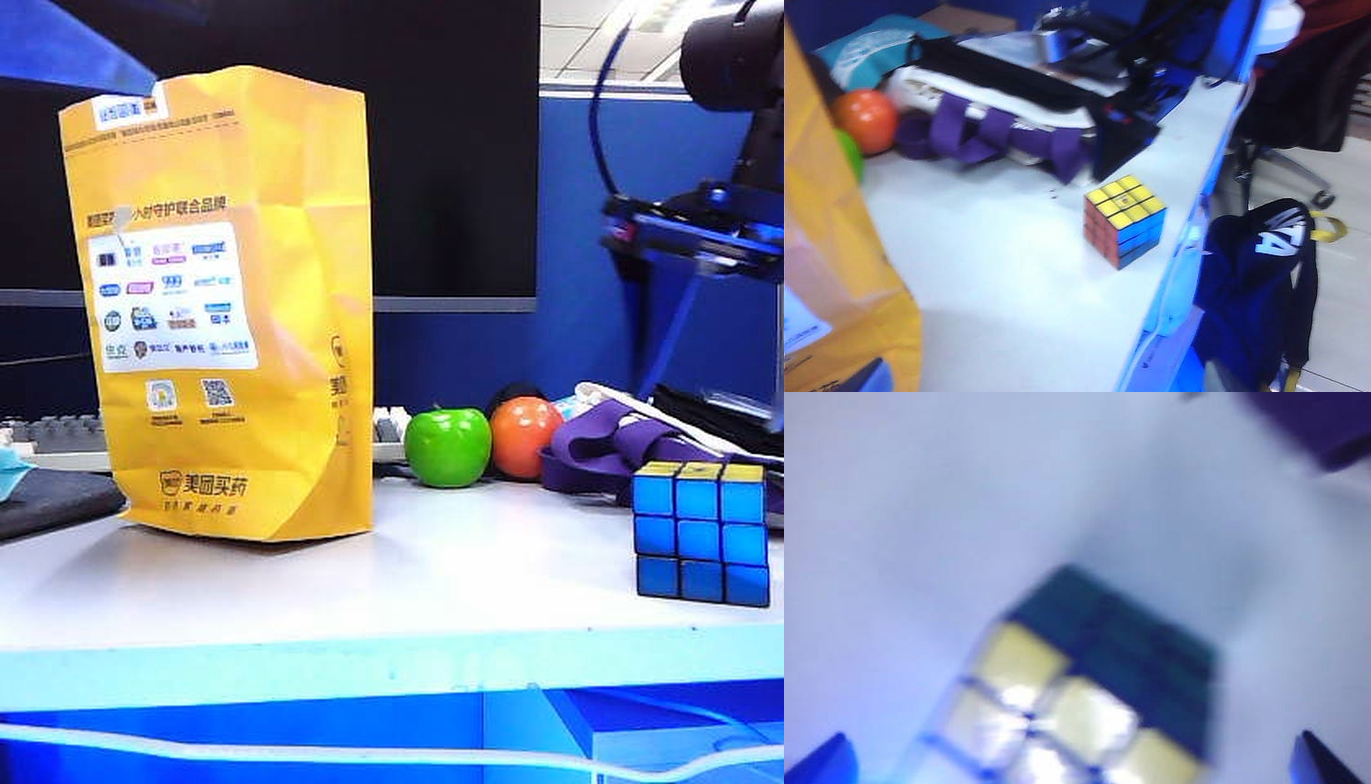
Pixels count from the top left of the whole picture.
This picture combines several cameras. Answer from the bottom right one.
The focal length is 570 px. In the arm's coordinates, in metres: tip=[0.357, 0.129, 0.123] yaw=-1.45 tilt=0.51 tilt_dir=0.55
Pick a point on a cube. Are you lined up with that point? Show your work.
Cube: pixel (1059, 724)
Where the gripper would land: (1167, 609)
Error right in the image ≈ -0.016 m
Error up in the image ≈ -0.015 m
Image right, in the arm's axes = (cos(yaw), sin(yaw)) = (cos(-1.45), sin(-1.45)) = (0.121, -0.993)
Image up, in the arm's axes = (-sin(yaw), cos(yaw)) = (0.993, 0.121)
Move = error right · image right + error up · image up = -0.016 · (0.121, -0.993) + (-0.015) · (0.993, 0.121) = (-0.017, 0.014) m
Target = tip + move = (0.357, 0.129) + (-0.017, 0.014) = (0.340, 0.143) m
Distance to move = √((-0.017)² + 0.014²) = 0.022 m
Lined up (within 0.02 m)? 0.022 ≥ 0.02, so no
